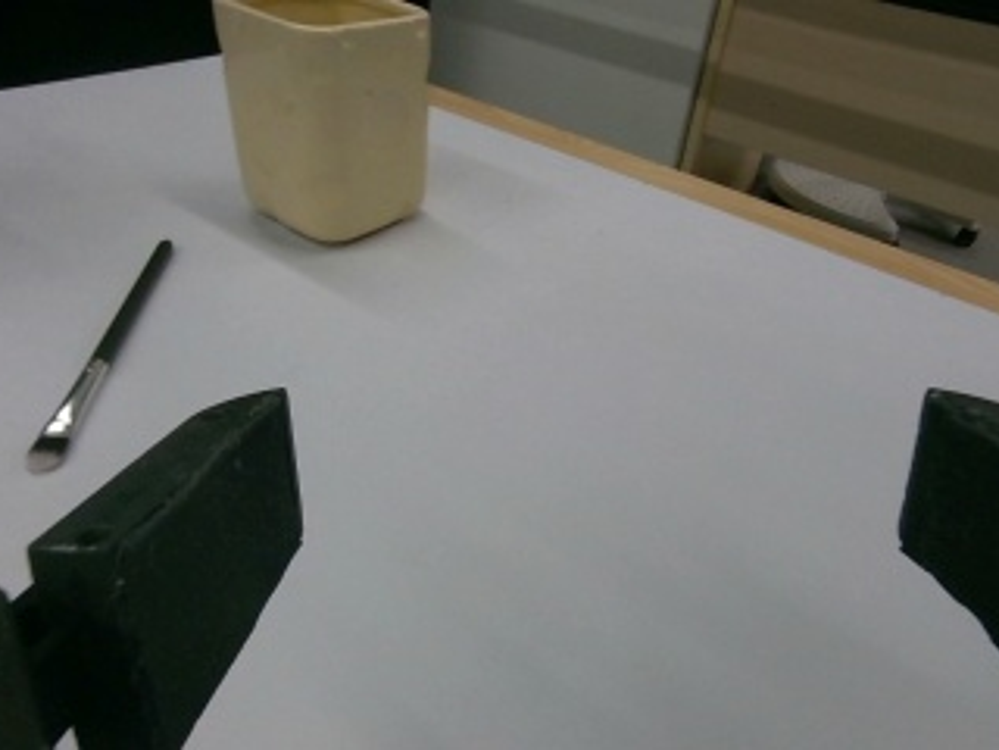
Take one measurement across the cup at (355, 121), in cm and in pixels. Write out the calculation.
Actual size: about 9.7 cm
Edges: (232, 121), (426, 121)
Size in the image = 426 - 232 = 194 px
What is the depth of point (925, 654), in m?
0.21
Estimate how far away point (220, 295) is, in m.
0.32
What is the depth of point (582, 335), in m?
0.32
